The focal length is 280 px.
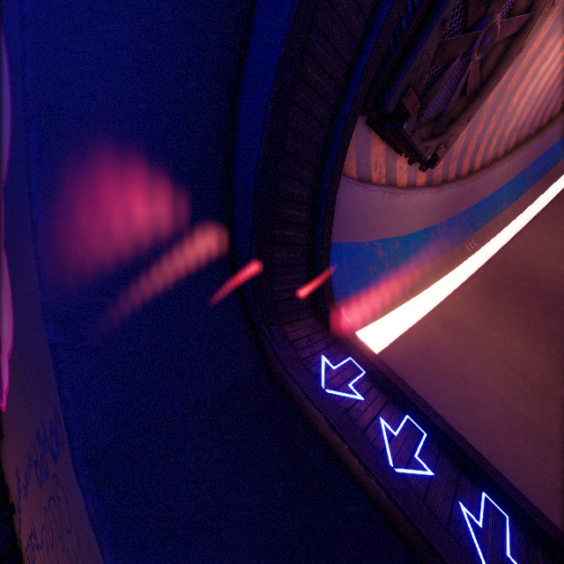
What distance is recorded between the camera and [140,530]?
2297 millimetres

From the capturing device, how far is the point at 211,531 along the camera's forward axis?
250cm

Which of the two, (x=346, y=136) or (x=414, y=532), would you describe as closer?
(x=414, y=532)

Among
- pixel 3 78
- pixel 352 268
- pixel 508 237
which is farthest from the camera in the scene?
pixel 508 237

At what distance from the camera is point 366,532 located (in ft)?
10.3

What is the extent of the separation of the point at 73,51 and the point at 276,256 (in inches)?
145

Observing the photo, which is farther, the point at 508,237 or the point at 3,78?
the point at 508,237

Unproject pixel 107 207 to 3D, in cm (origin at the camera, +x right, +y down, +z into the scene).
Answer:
(-202, -86, 328)

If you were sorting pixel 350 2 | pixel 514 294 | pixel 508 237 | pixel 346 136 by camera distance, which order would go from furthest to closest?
1. pixel 508 237
2. pixel 514 294
3. pixel 346 136
4. pixel 350 2

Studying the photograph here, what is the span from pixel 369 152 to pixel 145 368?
828cm

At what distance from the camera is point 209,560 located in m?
2.35

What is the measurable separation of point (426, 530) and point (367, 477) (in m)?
0.78

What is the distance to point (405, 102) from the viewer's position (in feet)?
20.7

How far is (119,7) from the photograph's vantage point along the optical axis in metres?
3.05

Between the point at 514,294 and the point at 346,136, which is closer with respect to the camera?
the point at 346,136

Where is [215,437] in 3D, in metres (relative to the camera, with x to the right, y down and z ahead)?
(-0.75, 1.76, 3.19)

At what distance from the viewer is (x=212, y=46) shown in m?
3.92

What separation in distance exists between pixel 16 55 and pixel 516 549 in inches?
327

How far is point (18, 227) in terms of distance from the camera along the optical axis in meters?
3.13

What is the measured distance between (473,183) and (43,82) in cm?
1857

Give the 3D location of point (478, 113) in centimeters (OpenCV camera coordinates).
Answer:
(873, -748, 1249)

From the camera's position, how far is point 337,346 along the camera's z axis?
231 inches

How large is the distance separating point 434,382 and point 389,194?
19.3ft
